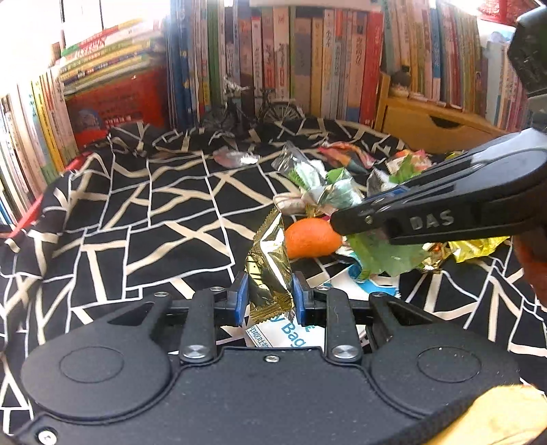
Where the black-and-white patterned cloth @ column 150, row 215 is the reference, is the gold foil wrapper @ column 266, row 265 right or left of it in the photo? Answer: Right.
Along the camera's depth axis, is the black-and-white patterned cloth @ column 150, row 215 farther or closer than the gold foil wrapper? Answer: Farther.
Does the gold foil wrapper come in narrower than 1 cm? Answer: No.
